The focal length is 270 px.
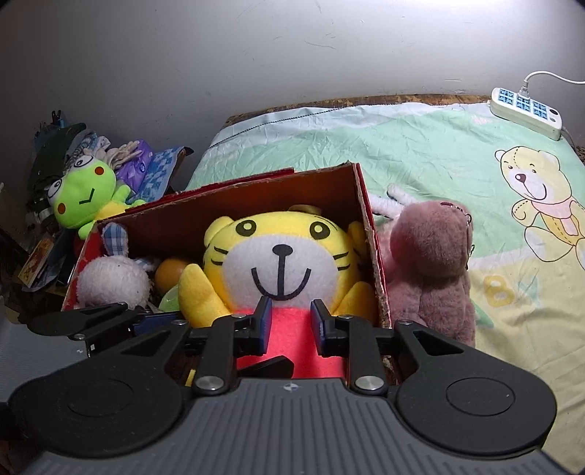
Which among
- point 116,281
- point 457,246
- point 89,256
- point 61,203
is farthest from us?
point 61,203

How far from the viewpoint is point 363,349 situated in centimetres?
7.4

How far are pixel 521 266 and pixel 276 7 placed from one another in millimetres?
590

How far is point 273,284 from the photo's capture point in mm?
167

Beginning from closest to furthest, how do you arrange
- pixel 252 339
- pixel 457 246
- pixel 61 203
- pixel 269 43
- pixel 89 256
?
1. pixel 252 339
2. pixel 457 246
3. pixel 89 256
4. pixel 61 203
5. pixel 269 43

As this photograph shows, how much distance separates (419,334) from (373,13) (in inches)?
22.19

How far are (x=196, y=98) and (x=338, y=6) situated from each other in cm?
39.6

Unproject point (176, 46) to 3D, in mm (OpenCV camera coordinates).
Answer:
(-265, -434, 464)

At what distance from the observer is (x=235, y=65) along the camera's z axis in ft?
1.668

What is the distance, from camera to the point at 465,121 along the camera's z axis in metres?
0.378

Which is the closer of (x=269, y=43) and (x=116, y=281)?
(x=116, y=281)

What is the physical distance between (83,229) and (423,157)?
0.572 m

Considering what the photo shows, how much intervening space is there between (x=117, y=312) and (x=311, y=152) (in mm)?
372

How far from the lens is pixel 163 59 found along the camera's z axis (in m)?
0.491

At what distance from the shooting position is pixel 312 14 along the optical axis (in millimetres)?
398

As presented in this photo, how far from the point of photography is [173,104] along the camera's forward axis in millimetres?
598

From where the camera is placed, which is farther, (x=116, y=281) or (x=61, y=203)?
(x=61, y=203)

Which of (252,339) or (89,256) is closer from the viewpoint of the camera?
(252,339)

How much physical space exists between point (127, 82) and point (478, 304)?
85.0cm

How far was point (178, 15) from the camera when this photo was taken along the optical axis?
0.401 m

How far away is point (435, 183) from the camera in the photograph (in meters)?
0.331

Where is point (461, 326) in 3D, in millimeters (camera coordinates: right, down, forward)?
(129, 68, 172)

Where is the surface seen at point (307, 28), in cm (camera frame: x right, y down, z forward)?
(3.0, -41.6, 42.5)
